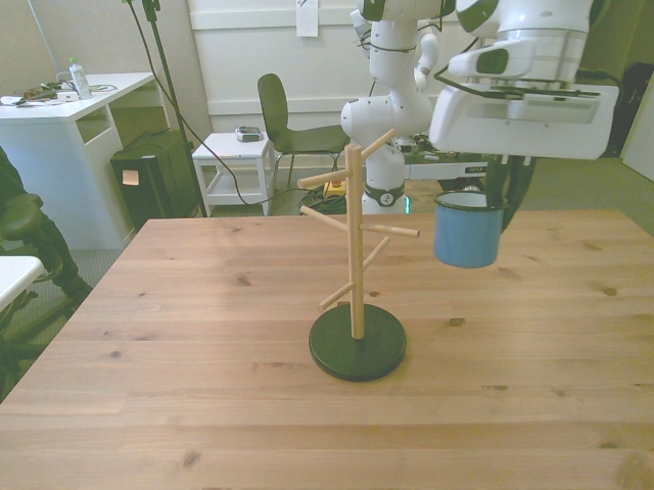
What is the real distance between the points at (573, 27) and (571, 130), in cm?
10.9
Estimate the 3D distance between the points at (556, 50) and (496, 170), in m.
0.134
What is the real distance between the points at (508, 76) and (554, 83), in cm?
4.6
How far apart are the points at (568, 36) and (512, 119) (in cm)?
9.0
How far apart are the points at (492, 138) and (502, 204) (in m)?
0.086
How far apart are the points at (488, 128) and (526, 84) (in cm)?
5.5
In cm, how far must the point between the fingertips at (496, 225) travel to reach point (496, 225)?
1.3
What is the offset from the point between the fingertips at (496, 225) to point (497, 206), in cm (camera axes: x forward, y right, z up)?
-2.2, -0.8, 2.2
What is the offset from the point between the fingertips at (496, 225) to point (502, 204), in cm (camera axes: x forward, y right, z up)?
-2.3, -0.2, 2.4
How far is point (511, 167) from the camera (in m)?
0.470
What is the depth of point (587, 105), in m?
0.436
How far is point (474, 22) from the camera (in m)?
0.470
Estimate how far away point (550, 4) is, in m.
0.382
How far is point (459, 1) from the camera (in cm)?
48.9
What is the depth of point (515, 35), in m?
0.404
